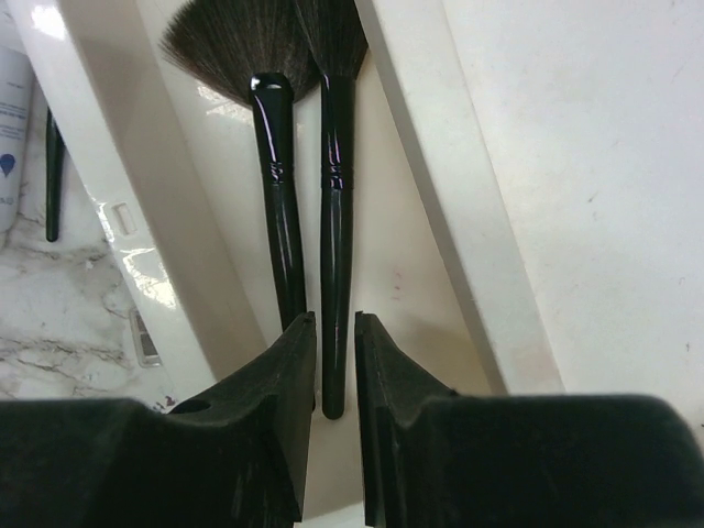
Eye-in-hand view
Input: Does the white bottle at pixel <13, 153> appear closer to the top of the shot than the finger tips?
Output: Yes
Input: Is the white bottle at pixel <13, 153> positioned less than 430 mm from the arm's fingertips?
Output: Yes
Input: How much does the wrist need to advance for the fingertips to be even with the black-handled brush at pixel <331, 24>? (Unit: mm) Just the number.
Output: 96
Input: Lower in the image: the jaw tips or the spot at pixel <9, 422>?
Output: The spot at pixel <9, 422>
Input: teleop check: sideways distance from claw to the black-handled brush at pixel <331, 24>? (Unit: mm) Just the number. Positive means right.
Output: -3
